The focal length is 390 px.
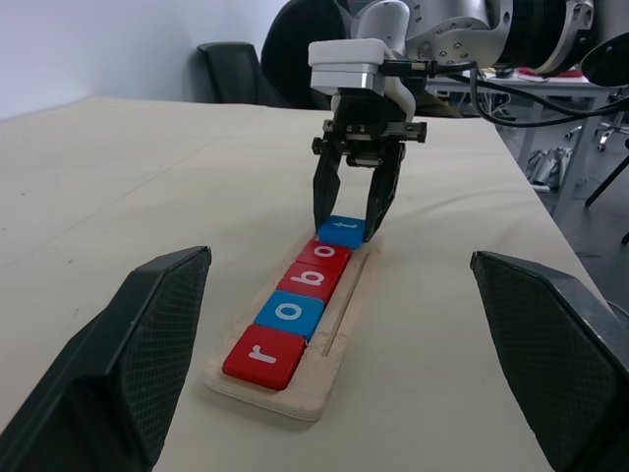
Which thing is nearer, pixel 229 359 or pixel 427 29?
pixel 229 359

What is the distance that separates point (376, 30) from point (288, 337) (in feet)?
0.639

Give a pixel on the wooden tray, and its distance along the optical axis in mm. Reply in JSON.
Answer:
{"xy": [339, 333], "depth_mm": 207}

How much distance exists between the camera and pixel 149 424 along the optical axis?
67 mm

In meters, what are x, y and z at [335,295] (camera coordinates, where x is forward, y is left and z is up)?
(0.236, -0.013, -0.034)

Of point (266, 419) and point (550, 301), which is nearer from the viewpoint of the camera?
point (550, 301)

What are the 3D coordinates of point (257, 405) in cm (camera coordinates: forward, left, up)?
(17.4, 2.5, -7.5)

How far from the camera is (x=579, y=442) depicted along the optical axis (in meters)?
0.062

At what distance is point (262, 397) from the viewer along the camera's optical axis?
0.172 metres

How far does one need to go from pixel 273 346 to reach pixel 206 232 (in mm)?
154

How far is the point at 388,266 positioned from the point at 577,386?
8.32 inches

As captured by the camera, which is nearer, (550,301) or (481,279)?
(550,301)

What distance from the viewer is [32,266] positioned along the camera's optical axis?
270 millimetres

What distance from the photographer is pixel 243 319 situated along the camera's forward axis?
213 millimetres

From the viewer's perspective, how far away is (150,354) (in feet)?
0.219

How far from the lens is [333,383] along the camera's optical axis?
18.1cm

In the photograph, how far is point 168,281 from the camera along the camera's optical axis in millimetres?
75

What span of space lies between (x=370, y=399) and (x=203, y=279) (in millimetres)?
113
